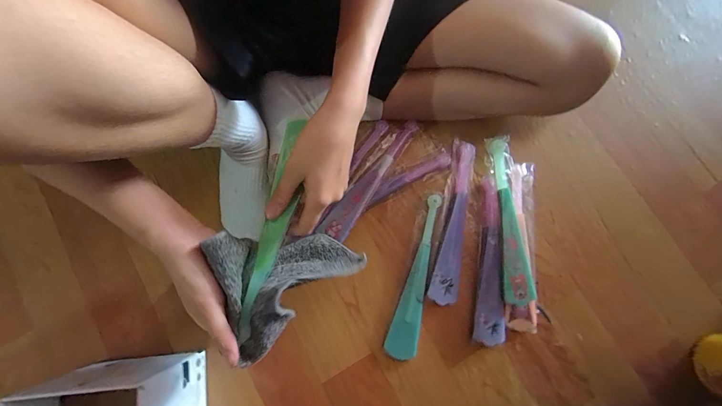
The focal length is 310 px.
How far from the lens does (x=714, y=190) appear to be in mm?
456

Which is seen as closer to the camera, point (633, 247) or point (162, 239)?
point (162, 239)

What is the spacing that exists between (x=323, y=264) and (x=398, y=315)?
0.517 ft

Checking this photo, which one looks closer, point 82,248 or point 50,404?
point 50,404

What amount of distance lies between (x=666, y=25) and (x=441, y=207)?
1.695 ft

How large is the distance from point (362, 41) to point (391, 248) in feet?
0.930

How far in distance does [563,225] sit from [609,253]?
0.235 ft

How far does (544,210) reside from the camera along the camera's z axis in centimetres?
46.9

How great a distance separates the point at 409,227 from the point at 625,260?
1.027 ft

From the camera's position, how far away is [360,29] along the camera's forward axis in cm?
29.2

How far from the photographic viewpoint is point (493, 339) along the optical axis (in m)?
0.426

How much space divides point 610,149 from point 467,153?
0.226 m

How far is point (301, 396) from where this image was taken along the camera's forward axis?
1.393 feet

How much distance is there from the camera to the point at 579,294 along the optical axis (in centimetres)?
43.9

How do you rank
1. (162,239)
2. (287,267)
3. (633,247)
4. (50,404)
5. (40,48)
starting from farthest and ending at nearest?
(633,247) → (50,404) → (287,267) → (162,239) → (40,48)

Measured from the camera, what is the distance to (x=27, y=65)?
12.4 centimetres

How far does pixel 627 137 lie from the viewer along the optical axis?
1.577 ft

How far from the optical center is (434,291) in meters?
0.442

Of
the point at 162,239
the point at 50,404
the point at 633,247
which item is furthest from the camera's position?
the point at 633,247

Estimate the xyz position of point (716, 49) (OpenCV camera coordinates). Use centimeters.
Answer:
(56.6, -24.4, 49.4)

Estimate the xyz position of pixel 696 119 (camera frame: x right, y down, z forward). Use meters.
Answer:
(0.518, -0.130, 0.481)

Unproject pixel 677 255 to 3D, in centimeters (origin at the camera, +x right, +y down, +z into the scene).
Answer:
(45.7, 7.6, 44.8)

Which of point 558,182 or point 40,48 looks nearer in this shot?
point 40,48
